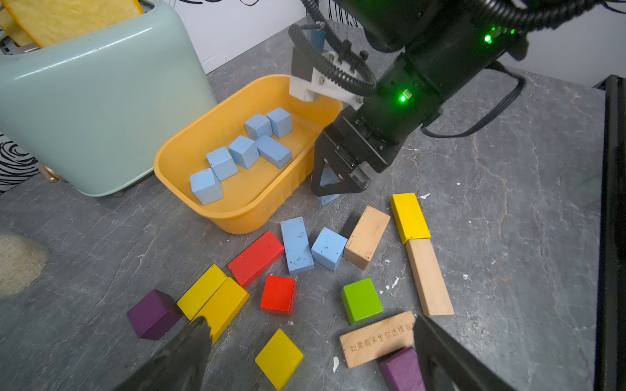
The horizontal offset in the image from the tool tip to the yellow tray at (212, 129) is six inches left.
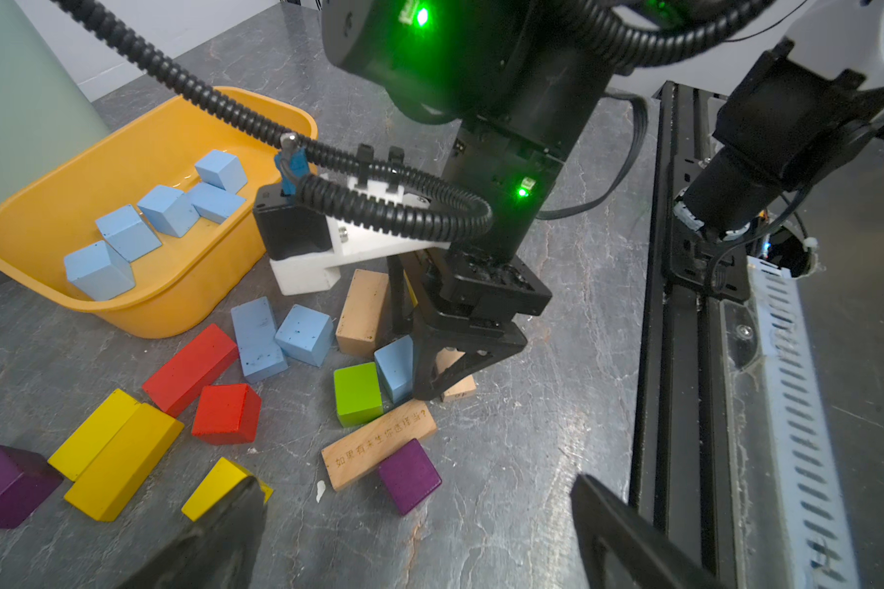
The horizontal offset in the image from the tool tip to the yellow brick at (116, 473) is seven inches left.
